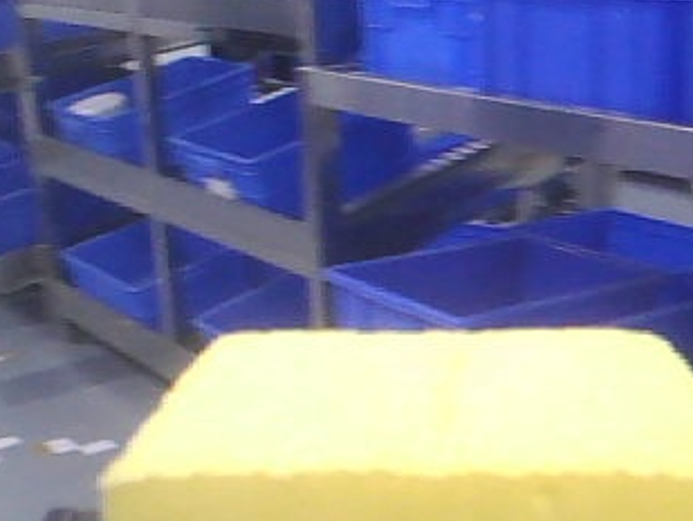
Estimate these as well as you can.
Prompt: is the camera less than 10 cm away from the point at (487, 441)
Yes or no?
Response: yes

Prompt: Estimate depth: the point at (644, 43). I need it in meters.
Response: Around 1.355 m.

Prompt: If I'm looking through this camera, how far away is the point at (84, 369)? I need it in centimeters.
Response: Around 341.5 cm.

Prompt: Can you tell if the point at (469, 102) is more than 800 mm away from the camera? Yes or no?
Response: yes

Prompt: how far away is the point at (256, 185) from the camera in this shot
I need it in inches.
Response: Somewhere near 90.5 in.

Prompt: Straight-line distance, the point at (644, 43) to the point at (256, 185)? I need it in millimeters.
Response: 1099 mm

